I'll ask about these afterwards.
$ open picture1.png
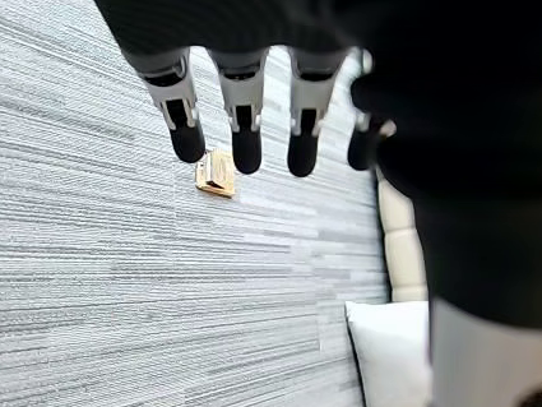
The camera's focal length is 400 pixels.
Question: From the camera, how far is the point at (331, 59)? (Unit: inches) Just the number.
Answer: 4.0

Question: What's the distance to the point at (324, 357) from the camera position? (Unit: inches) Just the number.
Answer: 41.5

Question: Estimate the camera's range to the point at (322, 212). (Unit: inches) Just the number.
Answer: 45.7

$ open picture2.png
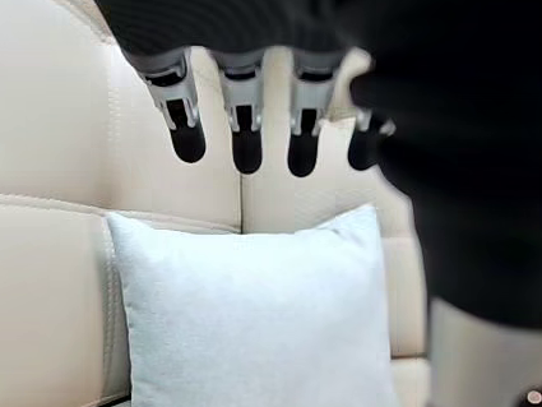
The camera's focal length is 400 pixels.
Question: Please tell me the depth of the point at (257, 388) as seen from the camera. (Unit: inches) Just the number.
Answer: 16.8

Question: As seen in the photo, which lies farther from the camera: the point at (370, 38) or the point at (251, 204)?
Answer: point at (251, 204)

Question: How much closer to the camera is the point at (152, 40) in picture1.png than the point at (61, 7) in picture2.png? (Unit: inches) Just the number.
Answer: 11.5

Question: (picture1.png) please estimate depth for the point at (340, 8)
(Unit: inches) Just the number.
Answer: 2.2

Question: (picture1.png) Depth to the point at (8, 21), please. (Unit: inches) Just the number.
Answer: 27.9

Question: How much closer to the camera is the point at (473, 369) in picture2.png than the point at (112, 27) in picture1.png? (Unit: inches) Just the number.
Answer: 1.0

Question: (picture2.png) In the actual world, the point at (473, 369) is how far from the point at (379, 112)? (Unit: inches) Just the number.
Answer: 1.9

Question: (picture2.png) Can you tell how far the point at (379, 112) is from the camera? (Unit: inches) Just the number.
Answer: 2.7

